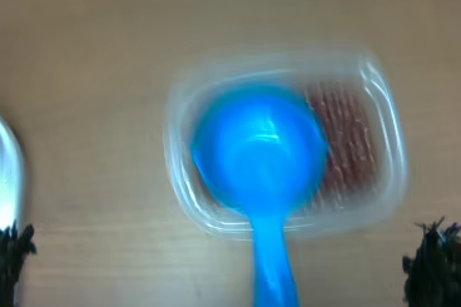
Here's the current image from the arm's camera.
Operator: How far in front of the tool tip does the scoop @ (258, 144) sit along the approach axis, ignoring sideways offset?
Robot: Close to 20.1 centimetres.
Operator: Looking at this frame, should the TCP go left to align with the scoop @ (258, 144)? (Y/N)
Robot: N
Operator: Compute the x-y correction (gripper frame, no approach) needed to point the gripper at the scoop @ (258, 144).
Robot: Move 2.8 centimetres right and 8.7 centimetres down.
